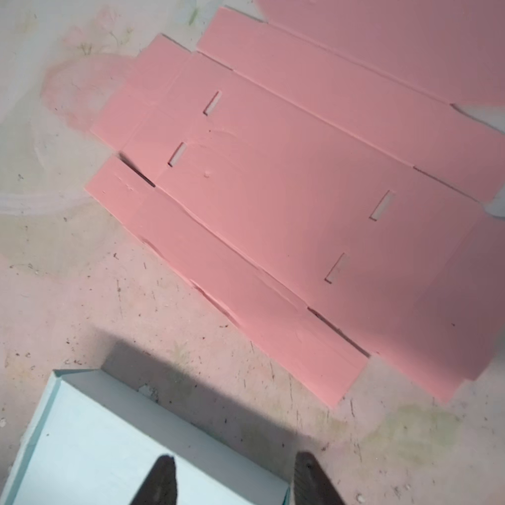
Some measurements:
Turning the photo 90 degrees so its right edge becomes the bottom, would the flat pink paper cut-out located at (313, 184) be below or above the gripper? below
If the robot turned its wrist camera as little as possible so that the box located at (126, 473) just slipped out of view, would it turn right or left? right
